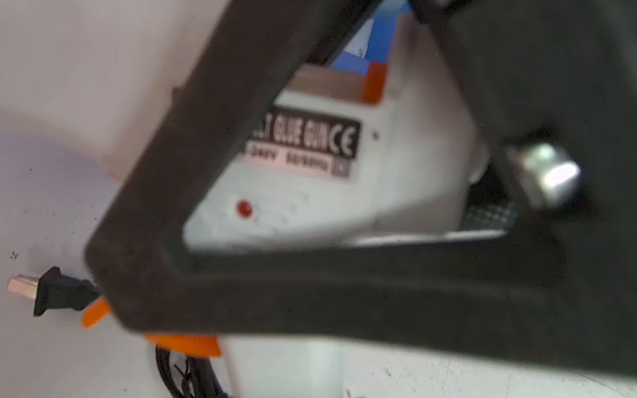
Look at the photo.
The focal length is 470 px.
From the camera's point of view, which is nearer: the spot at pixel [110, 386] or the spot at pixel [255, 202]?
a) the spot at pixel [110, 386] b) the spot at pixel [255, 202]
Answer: b)
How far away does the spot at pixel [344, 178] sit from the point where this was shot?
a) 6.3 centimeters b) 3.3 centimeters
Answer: a)
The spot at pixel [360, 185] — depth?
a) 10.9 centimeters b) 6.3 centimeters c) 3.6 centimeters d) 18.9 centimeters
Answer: b)
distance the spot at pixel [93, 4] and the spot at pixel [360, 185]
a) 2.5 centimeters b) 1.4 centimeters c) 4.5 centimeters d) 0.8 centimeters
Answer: c)
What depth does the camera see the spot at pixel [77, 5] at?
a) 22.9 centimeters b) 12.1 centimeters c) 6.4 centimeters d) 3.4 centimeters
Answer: c)
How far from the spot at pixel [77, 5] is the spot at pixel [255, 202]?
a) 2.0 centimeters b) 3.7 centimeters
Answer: b)
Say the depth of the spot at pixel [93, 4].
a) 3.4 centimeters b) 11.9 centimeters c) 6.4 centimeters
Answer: c)
